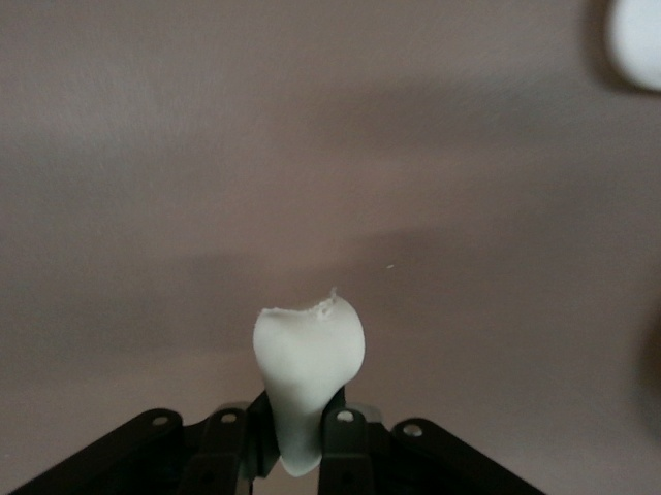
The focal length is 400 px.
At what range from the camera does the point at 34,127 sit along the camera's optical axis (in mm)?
202

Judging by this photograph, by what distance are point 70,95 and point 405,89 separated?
16.8cm

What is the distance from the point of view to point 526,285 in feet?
0.792

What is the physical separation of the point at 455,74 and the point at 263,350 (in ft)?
0.538

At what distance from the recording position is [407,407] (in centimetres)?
27.0

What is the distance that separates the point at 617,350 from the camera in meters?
0.260

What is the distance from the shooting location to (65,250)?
0.224 meters

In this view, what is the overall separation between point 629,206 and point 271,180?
20.4 centimetres

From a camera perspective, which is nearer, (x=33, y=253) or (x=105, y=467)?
(x=105, y=467)

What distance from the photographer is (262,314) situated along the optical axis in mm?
136

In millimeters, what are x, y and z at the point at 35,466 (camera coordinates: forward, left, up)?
(275, 206, -149)

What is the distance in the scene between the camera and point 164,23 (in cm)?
18.9

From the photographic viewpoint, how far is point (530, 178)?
220mm

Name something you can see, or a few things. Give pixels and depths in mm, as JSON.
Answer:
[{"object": "bun", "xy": [308, 388], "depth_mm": 128}]

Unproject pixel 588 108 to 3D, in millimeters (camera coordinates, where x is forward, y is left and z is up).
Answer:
(208, -133, 75)

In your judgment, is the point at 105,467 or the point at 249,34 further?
the point at 249,34

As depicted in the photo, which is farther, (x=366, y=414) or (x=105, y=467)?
(x=366, y=414)

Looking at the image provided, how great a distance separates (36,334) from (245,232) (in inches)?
5.75
